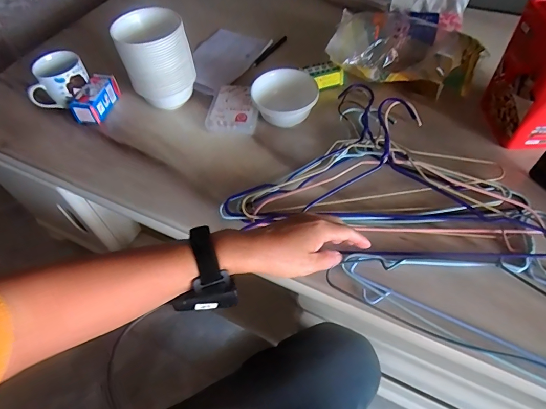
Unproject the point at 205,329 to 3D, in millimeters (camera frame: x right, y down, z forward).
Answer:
(-171, 320, 952)

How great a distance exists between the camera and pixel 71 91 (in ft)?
2.204

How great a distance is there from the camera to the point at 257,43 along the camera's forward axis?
80.5 centimetres

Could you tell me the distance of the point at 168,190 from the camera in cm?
62.2

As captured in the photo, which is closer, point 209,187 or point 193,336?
point 209,187

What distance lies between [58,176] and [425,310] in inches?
23.22

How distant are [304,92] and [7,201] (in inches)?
40.67

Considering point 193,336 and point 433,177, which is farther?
point 193,336

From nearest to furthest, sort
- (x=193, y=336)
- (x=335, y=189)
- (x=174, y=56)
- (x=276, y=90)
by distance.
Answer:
(x=335, y=189) < (x=174, y=56) < (x=276, y=90) < (x=193, y=336)

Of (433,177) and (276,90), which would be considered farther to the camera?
(276,90)

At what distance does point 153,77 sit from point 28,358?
453 millimetres

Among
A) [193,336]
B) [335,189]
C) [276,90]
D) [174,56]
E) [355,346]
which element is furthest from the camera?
[193,336]

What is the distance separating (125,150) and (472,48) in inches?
24.26

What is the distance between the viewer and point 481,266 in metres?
0.480

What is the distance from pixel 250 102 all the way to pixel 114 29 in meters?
0.243

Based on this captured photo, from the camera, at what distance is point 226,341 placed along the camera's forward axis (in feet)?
3.002

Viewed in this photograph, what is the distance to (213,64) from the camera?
783mm

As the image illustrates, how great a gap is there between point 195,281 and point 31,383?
0.778m

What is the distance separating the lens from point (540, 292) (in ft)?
1.497

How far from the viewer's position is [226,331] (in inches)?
36.73

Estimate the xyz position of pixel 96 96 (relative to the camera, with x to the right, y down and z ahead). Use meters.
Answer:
(-0.319, -0.194, 0.672)

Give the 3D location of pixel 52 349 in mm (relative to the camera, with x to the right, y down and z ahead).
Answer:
(-192, 127, 324)

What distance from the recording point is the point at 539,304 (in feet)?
1.462
